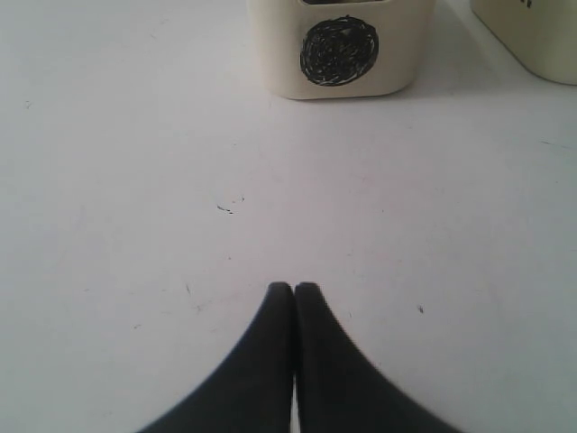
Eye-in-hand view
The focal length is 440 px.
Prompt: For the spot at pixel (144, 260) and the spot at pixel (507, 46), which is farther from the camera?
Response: spot at pixel (507, 46)

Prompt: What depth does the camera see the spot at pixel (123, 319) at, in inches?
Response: 10.2

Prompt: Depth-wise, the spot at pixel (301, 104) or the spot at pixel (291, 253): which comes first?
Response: spot at pixel (291, 253)

